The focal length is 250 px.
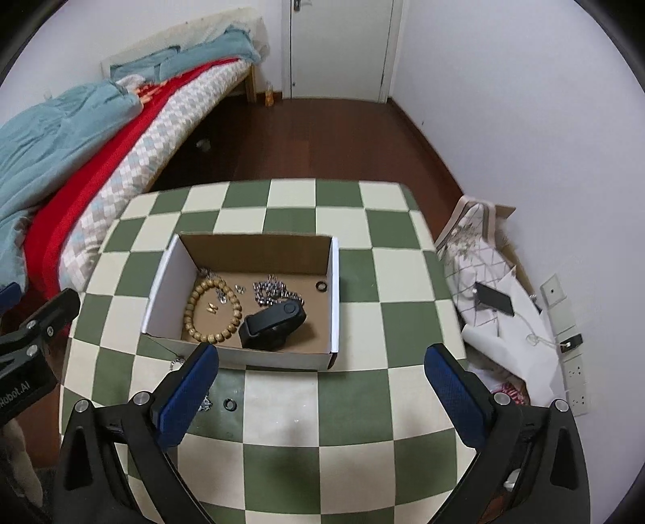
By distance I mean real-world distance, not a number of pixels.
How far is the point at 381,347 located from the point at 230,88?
4.889 ft

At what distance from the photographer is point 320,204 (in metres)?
0.38

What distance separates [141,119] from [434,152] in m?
1.48

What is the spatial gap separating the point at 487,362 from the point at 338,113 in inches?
73.60

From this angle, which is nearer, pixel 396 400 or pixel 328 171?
pixel 396 400

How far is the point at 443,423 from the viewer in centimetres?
21.5

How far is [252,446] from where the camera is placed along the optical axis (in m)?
0.20

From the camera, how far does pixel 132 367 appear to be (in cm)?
22.6

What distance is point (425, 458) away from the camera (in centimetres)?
19.4

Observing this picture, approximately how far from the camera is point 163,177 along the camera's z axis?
113.8 centimetres

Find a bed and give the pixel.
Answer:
[101, 133]

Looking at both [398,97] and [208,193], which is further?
[398,97]

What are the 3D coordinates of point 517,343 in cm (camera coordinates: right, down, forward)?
(50.1, 17.6, 47.0)

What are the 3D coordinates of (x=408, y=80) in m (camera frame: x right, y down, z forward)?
(0.666, -1.477, 1.373)

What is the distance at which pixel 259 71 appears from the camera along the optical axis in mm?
1543

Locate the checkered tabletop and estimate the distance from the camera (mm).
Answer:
[282,202], 380 mm

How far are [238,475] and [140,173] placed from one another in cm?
65.3

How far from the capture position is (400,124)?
5.236 feet

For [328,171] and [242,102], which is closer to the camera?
[328,171]
